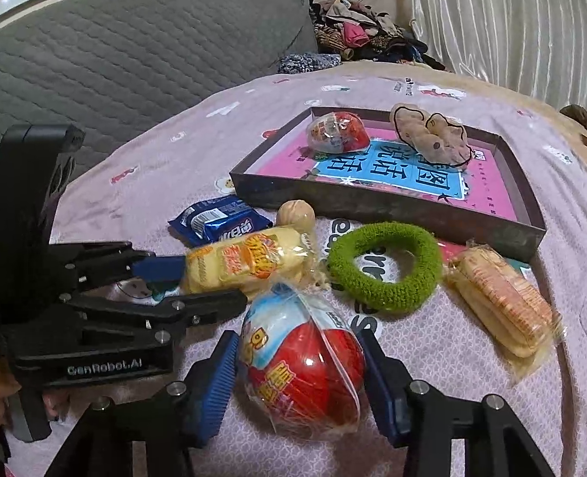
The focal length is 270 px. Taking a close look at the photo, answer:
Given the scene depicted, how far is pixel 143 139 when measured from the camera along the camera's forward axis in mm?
503

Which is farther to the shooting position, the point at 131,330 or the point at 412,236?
the point at 412,236

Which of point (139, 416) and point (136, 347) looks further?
point (136, 347)

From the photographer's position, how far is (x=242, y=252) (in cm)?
17.0

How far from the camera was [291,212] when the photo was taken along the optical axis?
225 millimetres

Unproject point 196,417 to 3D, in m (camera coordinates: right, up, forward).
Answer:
(-0.028, -0.049, 0.059)

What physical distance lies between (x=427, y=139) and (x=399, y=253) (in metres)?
0.168

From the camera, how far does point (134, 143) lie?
49.9 centimetres

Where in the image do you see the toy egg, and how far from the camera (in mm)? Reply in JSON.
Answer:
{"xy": [305, 367], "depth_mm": 82}

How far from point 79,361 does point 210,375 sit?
0.185 ft

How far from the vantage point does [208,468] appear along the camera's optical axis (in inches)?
3.44

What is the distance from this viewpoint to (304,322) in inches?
3.72

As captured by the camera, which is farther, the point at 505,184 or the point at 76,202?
the point at 76,202

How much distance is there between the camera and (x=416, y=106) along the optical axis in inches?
11.68

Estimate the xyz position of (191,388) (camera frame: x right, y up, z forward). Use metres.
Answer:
(-0.033, -0.047, 0.071)

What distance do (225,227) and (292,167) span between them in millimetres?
135

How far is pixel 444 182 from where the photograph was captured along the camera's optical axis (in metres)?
0.256

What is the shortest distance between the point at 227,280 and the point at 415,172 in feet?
0.766
